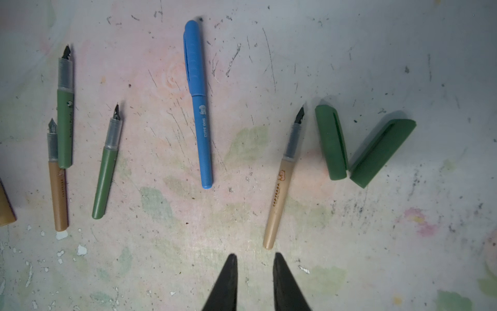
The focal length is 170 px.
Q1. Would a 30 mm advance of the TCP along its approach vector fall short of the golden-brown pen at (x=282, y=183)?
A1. yes

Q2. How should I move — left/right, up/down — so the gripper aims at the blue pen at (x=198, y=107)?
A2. 48 mm left, 57 mm up

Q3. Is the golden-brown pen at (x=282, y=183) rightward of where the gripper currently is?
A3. yes

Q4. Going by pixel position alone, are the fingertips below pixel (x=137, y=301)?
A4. no

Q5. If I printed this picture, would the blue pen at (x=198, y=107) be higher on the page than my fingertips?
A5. yes

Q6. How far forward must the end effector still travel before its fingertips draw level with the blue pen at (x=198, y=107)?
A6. 99 mm

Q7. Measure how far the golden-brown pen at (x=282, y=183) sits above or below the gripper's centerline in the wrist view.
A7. 4 mm up

